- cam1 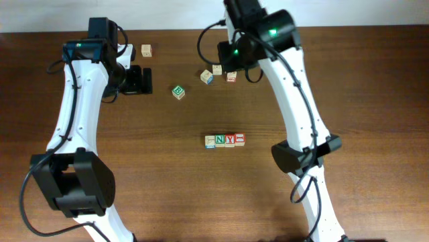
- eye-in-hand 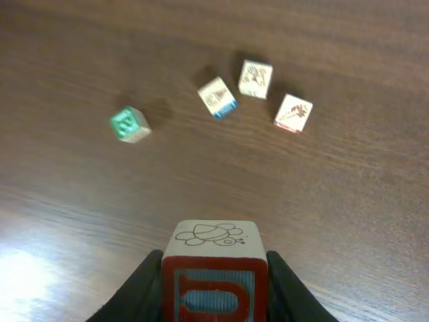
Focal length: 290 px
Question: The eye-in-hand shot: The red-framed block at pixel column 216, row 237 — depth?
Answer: 8.8 cm

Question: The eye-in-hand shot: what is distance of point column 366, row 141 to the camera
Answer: 32.4 cm

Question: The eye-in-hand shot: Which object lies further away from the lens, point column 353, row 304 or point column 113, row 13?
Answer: Point column 113, row 13

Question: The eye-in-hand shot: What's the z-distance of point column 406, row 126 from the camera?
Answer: 31.8 cm

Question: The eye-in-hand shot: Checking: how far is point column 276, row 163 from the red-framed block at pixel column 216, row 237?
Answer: 26.1 cm

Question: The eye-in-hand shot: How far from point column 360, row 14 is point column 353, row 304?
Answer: 32.6 cm

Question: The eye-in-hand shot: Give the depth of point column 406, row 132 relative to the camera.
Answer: 31.8 cm

